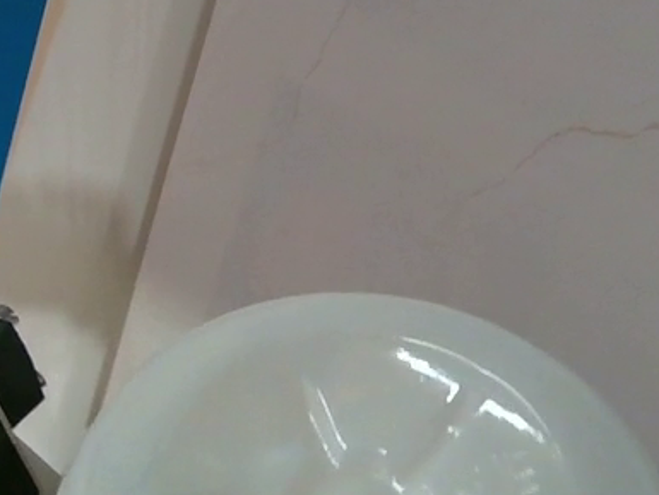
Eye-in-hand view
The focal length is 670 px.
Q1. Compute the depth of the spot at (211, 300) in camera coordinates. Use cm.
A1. 53.0cm

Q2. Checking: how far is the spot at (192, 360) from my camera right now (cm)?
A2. 7.9cm

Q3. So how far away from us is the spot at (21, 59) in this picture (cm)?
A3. 59.4cm

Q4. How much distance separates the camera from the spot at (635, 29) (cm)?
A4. 30.5cm

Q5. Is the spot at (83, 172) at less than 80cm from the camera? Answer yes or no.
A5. yes

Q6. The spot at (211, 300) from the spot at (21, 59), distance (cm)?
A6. 28.0cm

